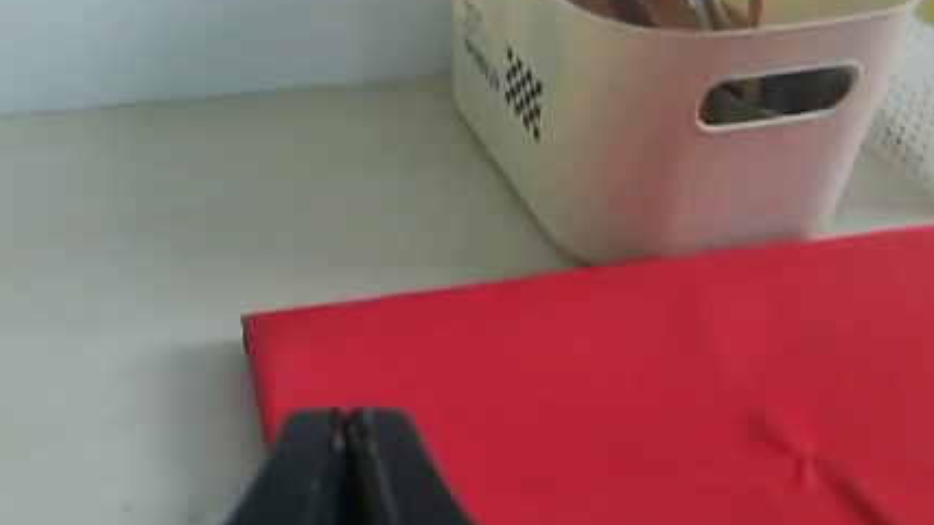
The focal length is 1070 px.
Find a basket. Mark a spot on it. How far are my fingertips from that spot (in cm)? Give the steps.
Where the fingertips would meet: pixel (357, 488), depth ≈ 12.0 cm
Basket: pixel (587, 106), depth ≈ 49.6 cm
Ahead = object depth - fingertip depth = 49.6 - 12.0 = 37.6 cm
Right of the fingertips ≈ 11.1 cm
Down from the fingertips ≈ -7.6 cm
Straight-line distance = √(ahead² + right² + down²) = √(37.6² + 11.1² + (-7.6)²) = 39.9 cm
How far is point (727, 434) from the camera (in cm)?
44.5
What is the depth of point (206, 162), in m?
0.637
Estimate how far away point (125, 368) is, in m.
0.492
